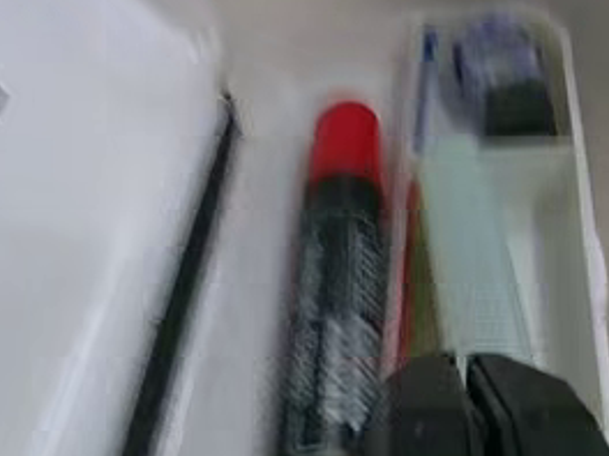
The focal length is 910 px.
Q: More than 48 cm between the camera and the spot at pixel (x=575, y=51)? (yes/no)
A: No.
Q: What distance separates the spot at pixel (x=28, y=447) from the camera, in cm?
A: 15.8 cm.
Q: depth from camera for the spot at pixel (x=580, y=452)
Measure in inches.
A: 2.7 in.
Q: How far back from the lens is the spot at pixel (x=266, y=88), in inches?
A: 10.1 in.
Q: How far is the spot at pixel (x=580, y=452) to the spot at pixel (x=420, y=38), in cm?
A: 19.2 cm.
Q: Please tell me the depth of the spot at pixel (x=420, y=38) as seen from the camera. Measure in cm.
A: 24.8 cm.
